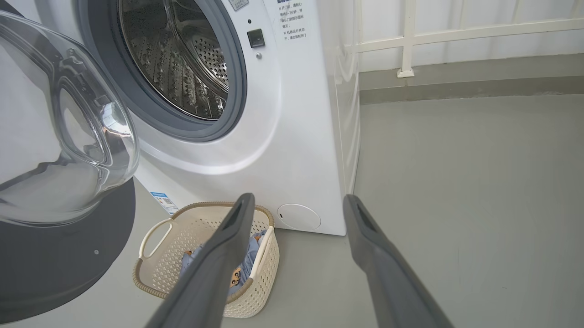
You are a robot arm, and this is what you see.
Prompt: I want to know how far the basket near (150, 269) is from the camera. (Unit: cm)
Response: 48 cm

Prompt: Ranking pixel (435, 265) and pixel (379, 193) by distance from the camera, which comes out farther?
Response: pixel (379, 193)

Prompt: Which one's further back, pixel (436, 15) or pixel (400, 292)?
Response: pixel (436, 15)

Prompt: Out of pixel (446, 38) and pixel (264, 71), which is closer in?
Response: pixel (264, 71)

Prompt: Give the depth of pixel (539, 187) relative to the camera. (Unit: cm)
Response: 52 cm

